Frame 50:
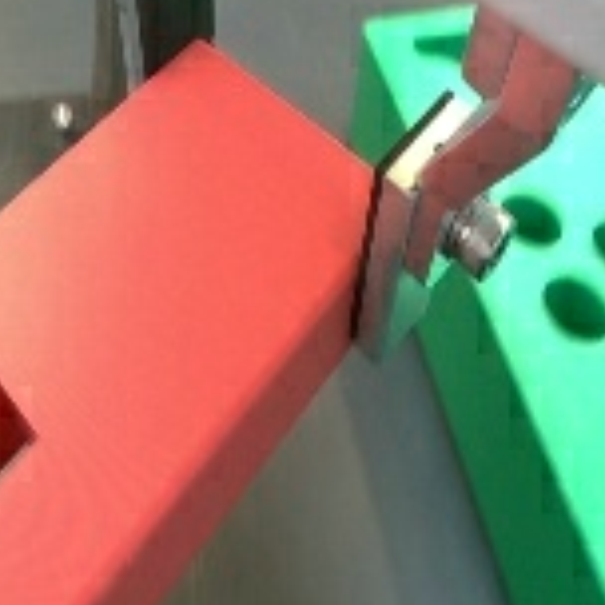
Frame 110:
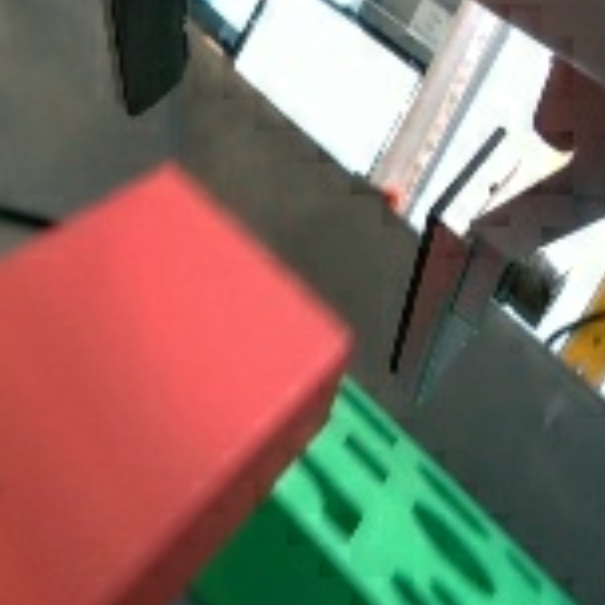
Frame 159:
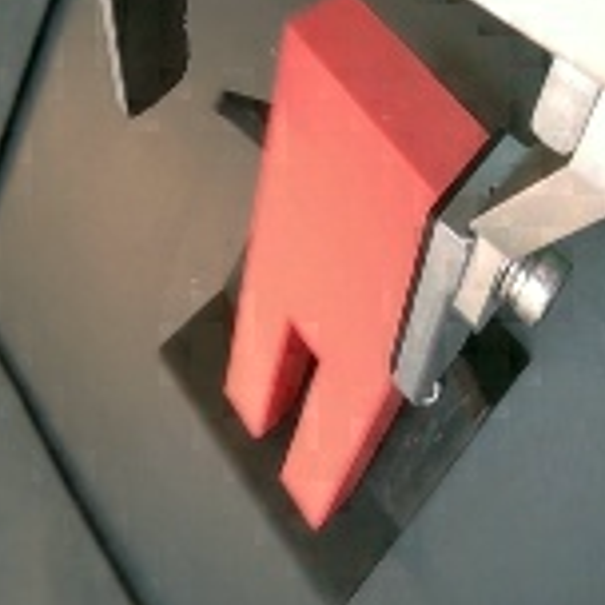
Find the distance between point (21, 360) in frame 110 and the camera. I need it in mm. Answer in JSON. {"answer_mm": 116}
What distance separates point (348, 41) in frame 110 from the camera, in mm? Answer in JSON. {"answer_mm": 2612}
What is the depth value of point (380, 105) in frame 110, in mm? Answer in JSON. {"answer_mm": 2543}
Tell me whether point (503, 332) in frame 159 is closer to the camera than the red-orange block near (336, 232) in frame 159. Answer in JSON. {"answer": false}
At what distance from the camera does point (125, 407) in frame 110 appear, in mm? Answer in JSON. {"answer_mm": 117}
